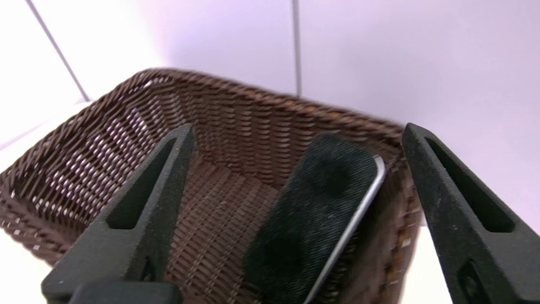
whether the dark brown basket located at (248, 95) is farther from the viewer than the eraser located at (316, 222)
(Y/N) Y
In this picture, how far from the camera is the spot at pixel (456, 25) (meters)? 0.174 m from the camera.
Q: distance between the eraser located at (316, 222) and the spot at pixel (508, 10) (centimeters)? 16.5 cm or so.
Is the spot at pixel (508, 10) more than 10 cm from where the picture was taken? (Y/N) Y
